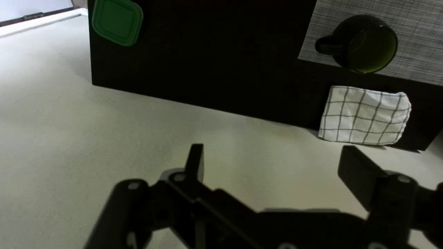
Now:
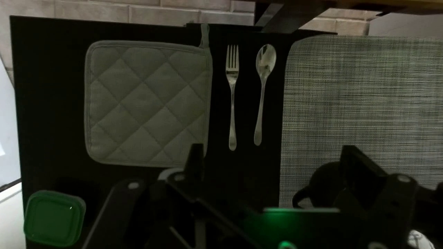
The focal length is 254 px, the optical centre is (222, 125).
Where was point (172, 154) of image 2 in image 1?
out of view
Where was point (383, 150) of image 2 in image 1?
[406, 16]
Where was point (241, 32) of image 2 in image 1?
out of view
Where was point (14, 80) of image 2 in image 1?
out of view
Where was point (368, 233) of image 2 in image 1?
on the gripper
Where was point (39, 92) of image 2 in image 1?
out of view
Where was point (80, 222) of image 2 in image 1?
[138, 27]
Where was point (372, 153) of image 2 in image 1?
[396, 17]
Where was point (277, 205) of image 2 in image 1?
[299, 49]
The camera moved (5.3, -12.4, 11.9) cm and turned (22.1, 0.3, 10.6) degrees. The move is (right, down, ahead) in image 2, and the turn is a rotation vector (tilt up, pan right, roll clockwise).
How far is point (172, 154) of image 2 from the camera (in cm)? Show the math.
Same point in image 1: out of view, so can't triangulate
Estimated depth ≈ 44.9 cm
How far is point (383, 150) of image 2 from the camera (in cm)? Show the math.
Same point in image 1: (406, 16)
Lens distortion: small
Without the rotation = (406, 16) rotated by (-22.1, -0.3, -10.6) degrees = (373, 92)
Parallax in y = 92 − 150 = -58 px
Pixels from centre = 92 − 125 = -33 px
Depth = (focal length × move down − pixels from centre × move ahead) ÷ parallax = (254 × (-12.4) − (-33) × 11.9) ÷ (-58) = (-3149.6 − (-392.7)) ÷ (-58) = -2756.9 ÷ (-58) = 47.5 cm
